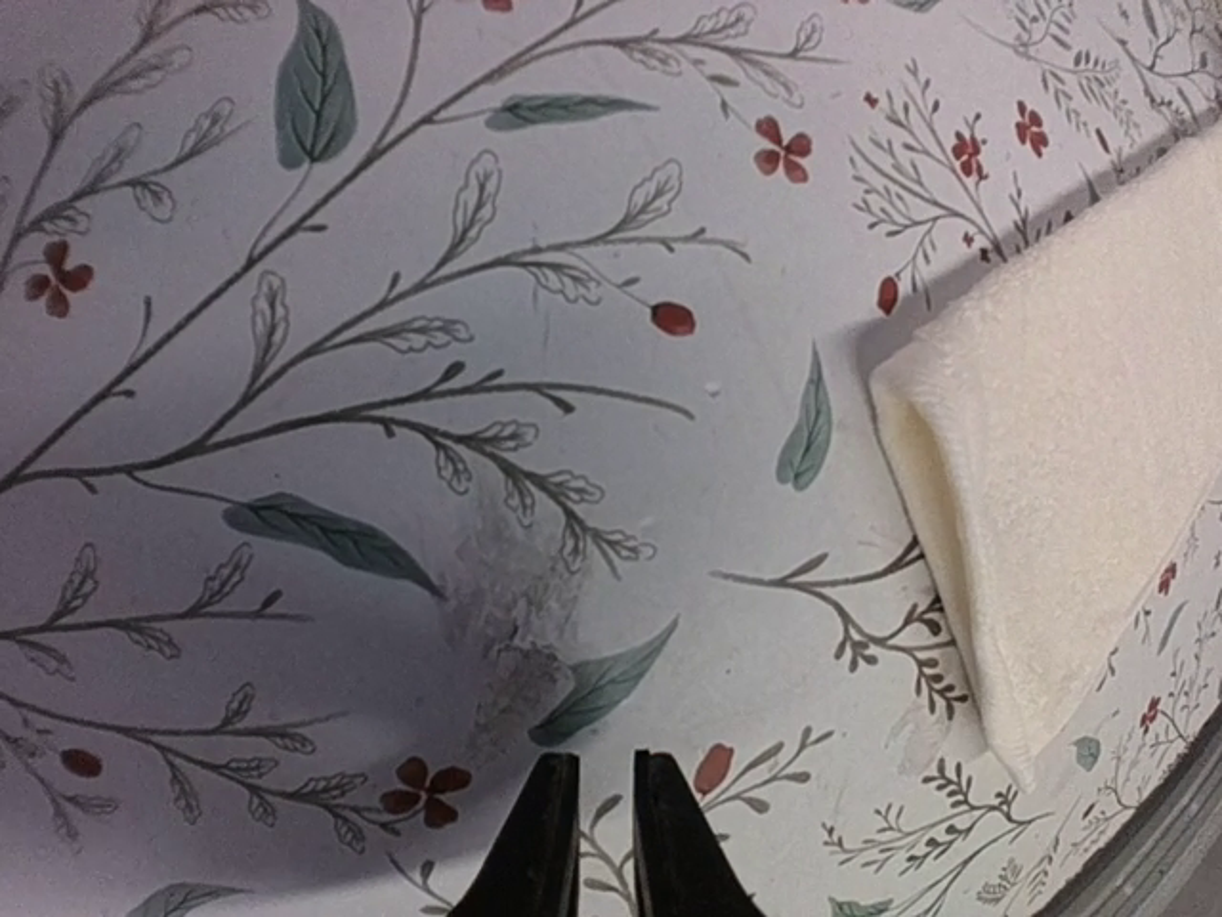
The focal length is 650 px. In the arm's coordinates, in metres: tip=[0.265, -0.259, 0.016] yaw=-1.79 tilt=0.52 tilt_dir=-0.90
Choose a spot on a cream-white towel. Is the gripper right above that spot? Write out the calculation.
Cream-white towel: pixel (1051, 411)
Where the gripper would land: (582, 743)
Offset right in the image ≈ 0.118 m
Offset up in the image ≈ 0.059 m
Image right, in the arm's axes = (cos(yaw), sin(yaw)) = (cos(-1.79), sin(-1.79)) = (-0.217, -0.976)
Image up, in the arm's axes = (-sin(yaw), cos(yaw)) = (0.976, -0.217)
Move = offset right × image right + offset up × image up = 0.118 × (-0.217, -0.976) + 0.059 × (0.976, -0.217) = (0.032, -0.128) m
New position = tip + move = (0.265, -0.259) + (0.032, -0.128) = (0.297, -0.387) m
Distance to move = √(0.032² + (-0.128)²) = 0.132 m
Lined up (within 0.02 m)? 0.132 ≥ 0.02, so no
